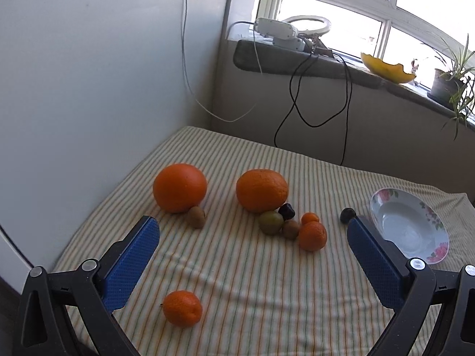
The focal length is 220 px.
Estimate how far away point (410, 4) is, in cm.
91.4
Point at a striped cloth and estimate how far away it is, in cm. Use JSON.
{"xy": [287, 313], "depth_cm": 18.9}
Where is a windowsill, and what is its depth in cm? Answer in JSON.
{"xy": [277, 61], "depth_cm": 56.8}
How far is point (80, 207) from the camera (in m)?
0.223
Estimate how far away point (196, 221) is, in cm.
26.7
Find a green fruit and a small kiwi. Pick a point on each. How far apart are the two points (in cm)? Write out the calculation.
Green fruit: pixel (271, 221), depth ~ 28.0 cm
Small kiwi: pixel (196, 216), depth ~ 26.9 cm
Difference across the image ~ 9.6 cm
Depth difference = 28.0 - 26.9 = 1.1 cm
Distance = sqrt(difference across the image**2 + depth difference**2) = sqrt(9.6**2 + 1.1**2) = 9.7 cm
